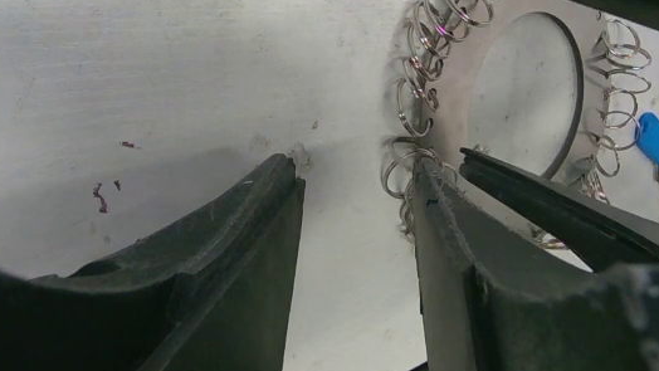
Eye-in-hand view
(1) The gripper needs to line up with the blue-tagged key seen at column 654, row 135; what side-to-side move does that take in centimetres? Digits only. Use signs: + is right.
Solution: 17.7
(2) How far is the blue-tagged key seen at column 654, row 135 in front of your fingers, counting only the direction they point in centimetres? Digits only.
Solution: 11.6
